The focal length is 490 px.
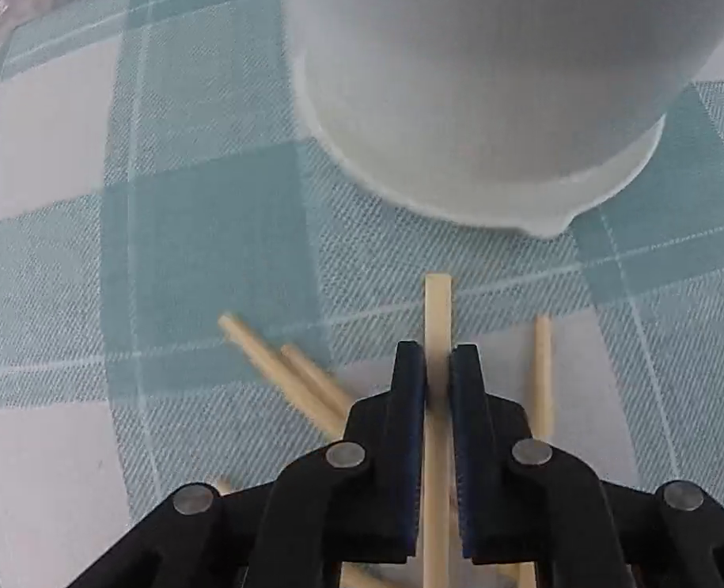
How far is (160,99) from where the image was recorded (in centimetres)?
15.5

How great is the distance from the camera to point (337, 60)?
0.083m

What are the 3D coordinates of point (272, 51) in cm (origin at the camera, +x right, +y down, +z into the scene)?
(-3.4, -8.4, 15.5)

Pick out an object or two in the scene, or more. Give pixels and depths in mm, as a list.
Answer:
- teal checked cloth (117, 256): 143 mm
- wooden chopstick (437, 311): 129 mm
- grey divided utensil holder (513, 18): 52 mm

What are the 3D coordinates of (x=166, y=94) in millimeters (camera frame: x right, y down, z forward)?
(-72, -69, 155)

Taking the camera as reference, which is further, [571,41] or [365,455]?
[365,455]

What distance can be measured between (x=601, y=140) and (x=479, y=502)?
73 mm

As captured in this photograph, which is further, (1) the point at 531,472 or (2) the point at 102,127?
(2) the point at 102,127

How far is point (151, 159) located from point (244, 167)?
0.116 ft

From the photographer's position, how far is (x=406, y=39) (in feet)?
0.208

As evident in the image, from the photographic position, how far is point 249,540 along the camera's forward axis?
7.2 cm

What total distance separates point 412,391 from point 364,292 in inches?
1.64

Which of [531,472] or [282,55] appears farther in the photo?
[282,55]

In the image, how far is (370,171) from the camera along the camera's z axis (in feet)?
0.398

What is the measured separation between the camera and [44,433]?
13.2 cm

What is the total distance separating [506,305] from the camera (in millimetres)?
129

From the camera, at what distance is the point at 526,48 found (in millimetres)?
57

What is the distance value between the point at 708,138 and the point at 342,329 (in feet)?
0.457
